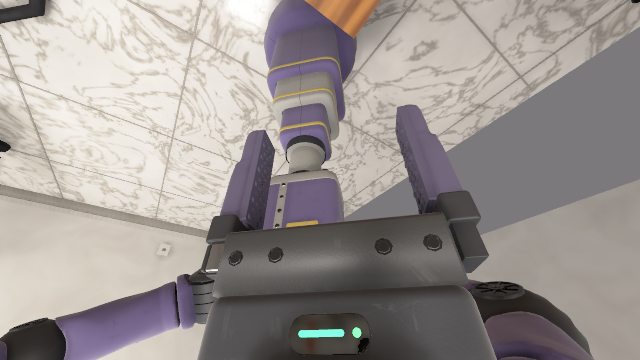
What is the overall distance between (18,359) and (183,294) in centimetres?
18.3

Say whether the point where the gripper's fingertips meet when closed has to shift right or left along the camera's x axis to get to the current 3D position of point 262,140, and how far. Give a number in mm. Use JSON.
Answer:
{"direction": "left", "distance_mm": 36}

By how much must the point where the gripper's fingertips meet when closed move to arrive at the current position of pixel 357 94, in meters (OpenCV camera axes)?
(0.223, -0.493, 1.290)

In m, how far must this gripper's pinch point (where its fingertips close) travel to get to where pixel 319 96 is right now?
0.619

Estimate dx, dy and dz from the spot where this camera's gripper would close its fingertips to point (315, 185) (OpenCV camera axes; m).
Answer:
(-0.016, 0.040, 0.393)

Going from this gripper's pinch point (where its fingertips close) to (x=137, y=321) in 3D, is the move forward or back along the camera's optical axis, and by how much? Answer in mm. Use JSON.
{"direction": "forward", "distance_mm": 241}

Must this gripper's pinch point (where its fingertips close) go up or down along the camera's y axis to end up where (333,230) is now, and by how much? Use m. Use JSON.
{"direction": "down", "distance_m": 0.043}

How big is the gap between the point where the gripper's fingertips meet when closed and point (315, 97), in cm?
62.0

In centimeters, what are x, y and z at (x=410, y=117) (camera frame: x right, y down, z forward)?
(4.2, -2.9, 10.8)

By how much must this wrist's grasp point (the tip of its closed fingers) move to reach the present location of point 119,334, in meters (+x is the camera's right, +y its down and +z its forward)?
(-0.311, 0.262, 0.227)

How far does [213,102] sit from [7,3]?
899mm

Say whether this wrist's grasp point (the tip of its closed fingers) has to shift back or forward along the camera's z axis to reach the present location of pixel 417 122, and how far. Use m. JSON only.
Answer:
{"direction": "back", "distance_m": 0.023}

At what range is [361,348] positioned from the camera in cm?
5.1

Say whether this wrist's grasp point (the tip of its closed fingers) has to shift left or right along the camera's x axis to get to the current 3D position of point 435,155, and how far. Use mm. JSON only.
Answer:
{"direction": "right", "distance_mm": 40}

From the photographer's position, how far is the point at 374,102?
1.462m

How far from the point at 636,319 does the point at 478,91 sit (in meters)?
2.368

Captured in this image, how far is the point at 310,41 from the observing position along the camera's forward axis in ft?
2.846

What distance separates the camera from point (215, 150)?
5.880 ft

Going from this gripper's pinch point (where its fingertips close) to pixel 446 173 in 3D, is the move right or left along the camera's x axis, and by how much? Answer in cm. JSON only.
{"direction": "right", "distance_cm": 4.1}

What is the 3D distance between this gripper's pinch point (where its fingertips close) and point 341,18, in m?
0.423
